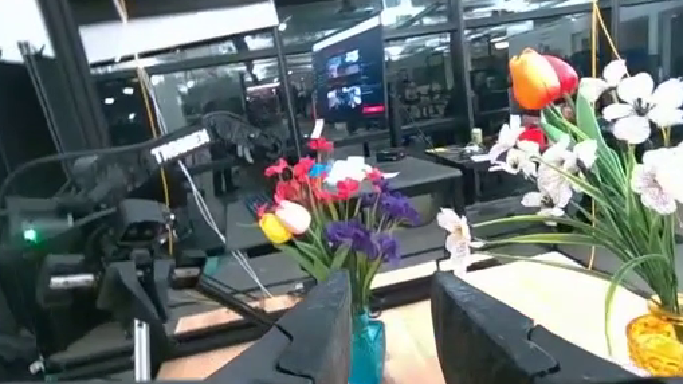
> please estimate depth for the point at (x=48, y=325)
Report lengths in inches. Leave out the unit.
97.5
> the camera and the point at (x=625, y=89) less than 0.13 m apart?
Nope.
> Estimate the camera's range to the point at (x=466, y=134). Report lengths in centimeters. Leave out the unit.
379.8
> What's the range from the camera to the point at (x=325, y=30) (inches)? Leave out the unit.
137.9
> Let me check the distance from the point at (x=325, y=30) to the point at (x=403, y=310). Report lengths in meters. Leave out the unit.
3.040
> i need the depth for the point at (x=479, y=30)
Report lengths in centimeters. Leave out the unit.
368.8
